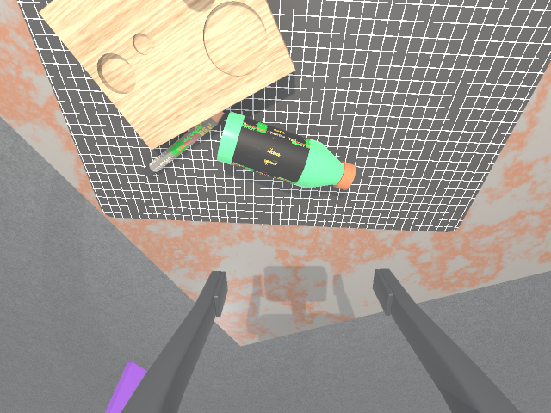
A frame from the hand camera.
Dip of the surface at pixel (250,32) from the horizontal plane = 0 deg
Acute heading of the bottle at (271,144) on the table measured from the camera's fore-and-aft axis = 73 deg
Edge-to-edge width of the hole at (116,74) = 3 centimeters
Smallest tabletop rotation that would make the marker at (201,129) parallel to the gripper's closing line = 35 deg
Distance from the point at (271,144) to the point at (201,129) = 8 centimeters
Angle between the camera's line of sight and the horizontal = 55 deg
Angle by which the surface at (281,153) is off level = 27 deg
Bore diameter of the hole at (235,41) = 5 centimeters
